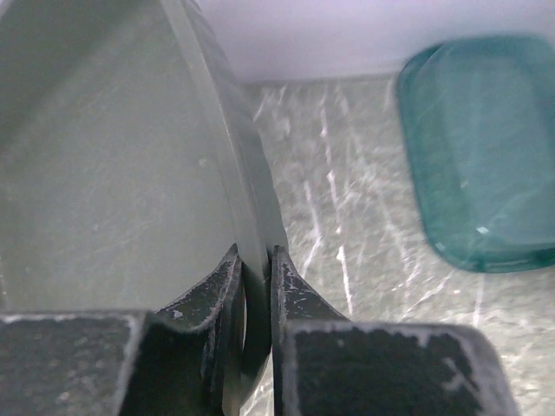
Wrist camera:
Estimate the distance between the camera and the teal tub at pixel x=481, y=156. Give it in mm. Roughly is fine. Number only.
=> 540
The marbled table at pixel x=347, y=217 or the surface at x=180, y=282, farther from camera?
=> marbled table at pixel x=347, y=217
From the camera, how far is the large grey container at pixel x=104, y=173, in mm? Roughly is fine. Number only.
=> 216
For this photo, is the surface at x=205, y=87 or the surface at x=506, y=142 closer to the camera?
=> surface at x=205, y=87
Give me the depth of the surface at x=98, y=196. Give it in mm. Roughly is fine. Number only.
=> 219
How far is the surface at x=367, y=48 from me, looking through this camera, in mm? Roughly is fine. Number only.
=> 523
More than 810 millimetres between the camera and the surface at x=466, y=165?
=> No
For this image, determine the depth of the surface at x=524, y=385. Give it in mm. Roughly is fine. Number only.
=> 473
